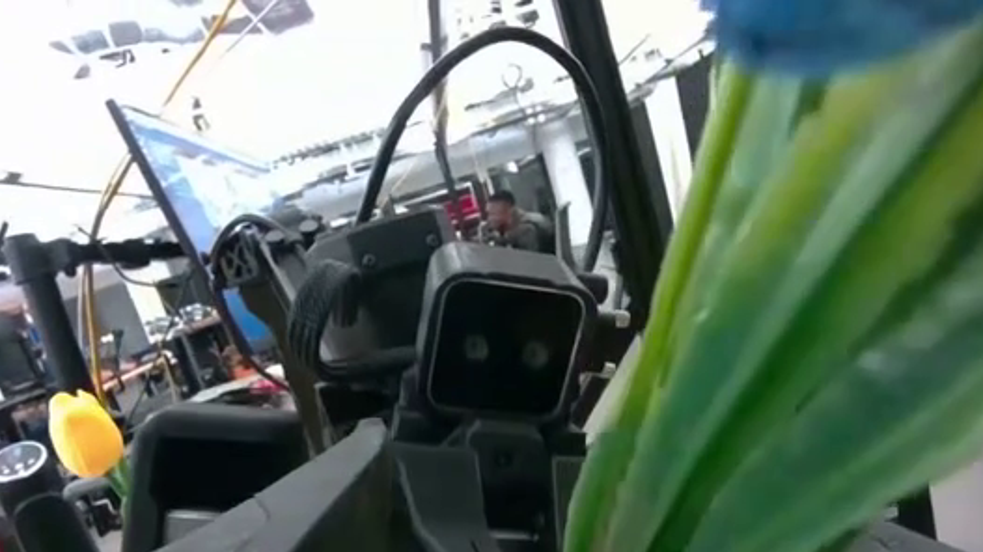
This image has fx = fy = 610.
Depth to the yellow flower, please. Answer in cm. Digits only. 31.9
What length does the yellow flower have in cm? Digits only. 4.5
